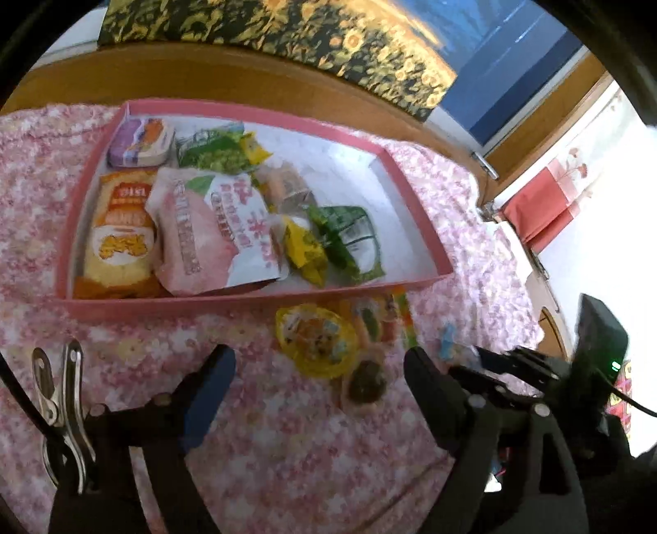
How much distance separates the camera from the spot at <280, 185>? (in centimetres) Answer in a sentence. The range from the camera to the spot at <280, 185> is 16.6 cm.
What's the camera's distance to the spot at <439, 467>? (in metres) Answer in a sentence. In this image, the depth of the spot at <439, 467> is roughly 0.133 m.
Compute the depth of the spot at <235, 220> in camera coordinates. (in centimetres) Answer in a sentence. Measured from the camera, the spot at <235, 220> is 11.9 cm away.
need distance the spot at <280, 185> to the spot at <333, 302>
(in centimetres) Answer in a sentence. The distance separating the spot at <280, 185> and the spot at <333, 302> is roughly 8.9 cm.
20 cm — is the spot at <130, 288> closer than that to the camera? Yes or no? Yes.
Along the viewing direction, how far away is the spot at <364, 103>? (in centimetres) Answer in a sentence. The distance from the camera to the spot at <364, 103> is 25.7 cm.
